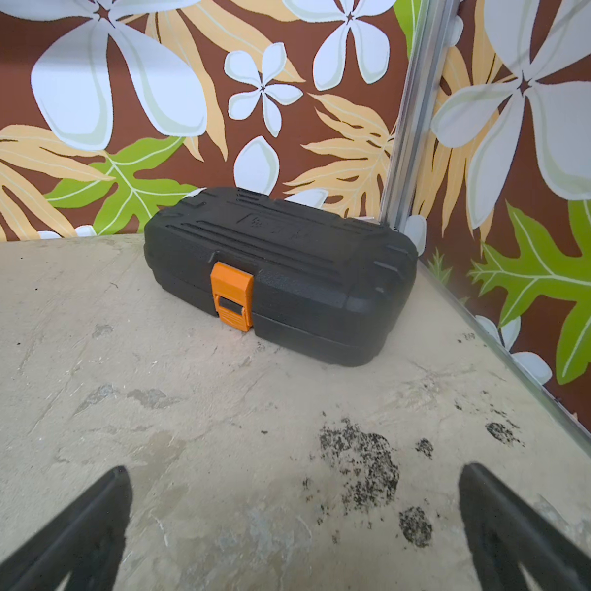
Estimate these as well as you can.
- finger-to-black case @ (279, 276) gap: 17.1 centimetres
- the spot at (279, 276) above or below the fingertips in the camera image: above
